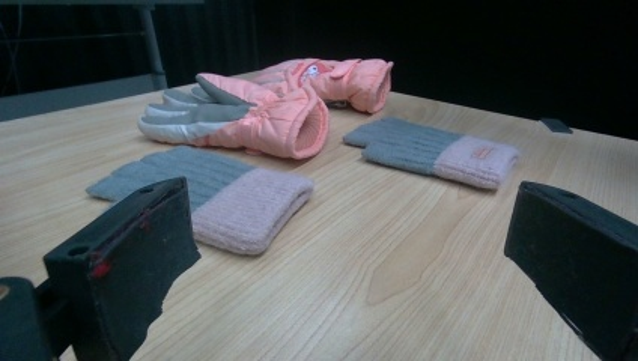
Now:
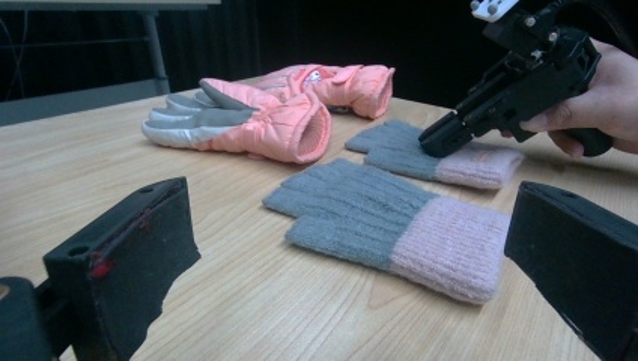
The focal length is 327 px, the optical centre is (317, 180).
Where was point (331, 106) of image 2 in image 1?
[329, 100]
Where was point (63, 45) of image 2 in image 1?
[59, 40]
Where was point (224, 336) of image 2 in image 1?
[222, 333]
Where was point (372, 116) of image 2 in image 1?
[370, 111]
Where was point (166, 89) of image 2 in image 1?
[163, 84]
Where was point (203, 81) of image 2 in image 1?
[200, 77]
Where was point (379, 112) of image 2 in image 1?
[378, 106]
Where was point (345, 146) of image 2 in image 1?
[343, 141]
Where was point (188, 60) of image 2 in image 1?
[186, 55]
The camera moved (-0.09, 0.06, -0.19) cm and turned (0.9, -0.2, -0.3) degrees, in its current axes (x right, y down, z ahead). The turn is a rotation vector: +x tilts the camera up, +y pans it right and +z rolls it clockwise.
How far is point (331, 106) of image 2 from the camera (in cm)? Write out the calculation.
Match in image 1: (329, 100)
Lens distortion: small
With the camera's turn undone = (329, 100) rotated by (-0.9, 0.2, 0.3) degrees = (331, 105)
Disparity in y = 105 - 106 = -1 px, too small to triangulate
Depth by eye: about 42.7 cm
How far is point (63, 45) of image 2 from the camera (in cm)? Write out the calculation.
Match in image 1: (59, 40)
Lens distortion: small
With the camera's turn undone = (59, 40) rotated by (-0.9, 0.2, 0.3) degrees = (63, 45)
Disparity in x = 63 - 63 = 0 px, too small to triangulate
Depth by eye: about 151.4 cm
